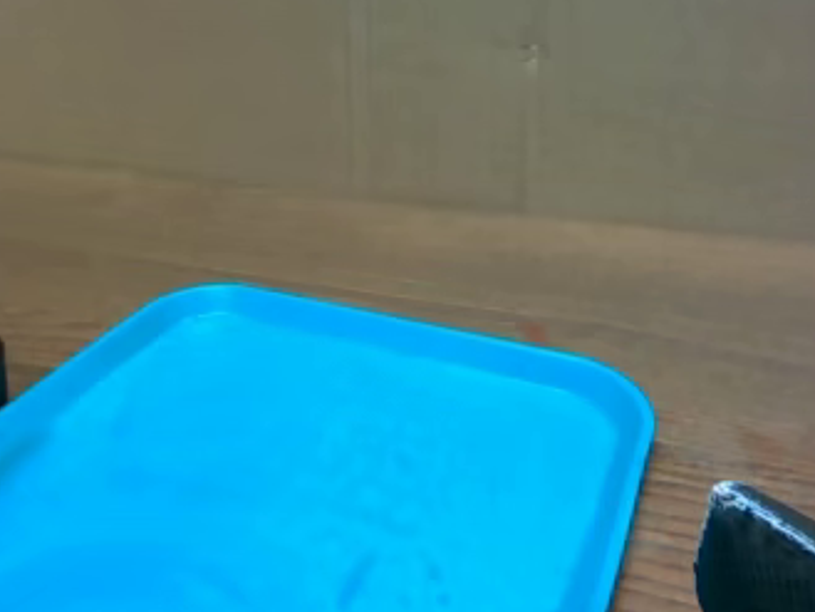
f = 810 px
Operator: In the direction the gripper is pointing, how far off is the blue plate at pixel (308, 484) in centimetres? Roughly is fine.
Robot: 21
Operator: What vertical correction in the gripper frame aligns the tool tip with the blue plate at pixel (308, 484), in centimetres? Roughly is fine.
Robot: 19 down
